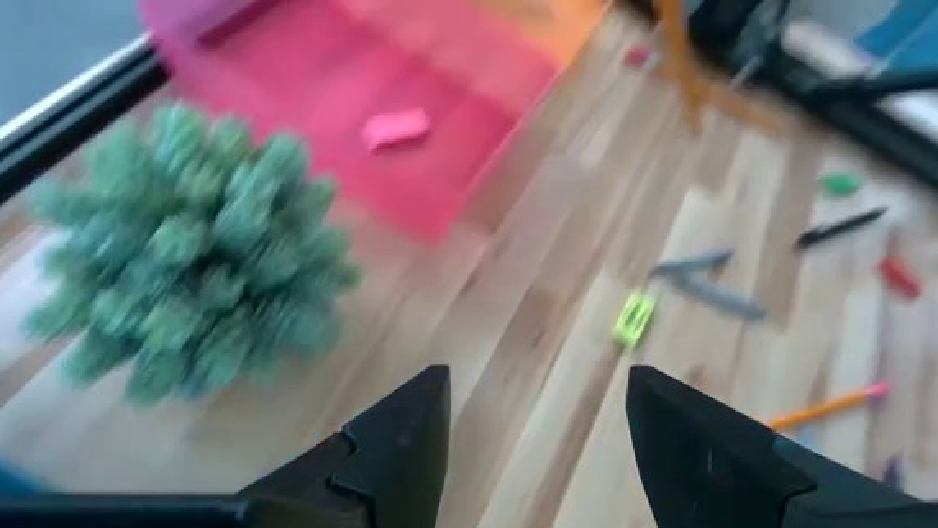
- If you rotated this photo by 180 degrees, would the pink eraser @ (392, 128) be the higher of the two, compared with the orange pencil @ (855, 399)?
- no
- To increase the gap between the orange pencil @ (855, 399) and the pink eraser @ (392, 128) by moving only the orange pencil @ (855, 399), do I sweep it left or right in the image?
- right
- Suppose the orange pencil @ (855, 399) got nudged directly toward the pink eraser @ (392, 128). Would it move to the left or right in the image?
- left
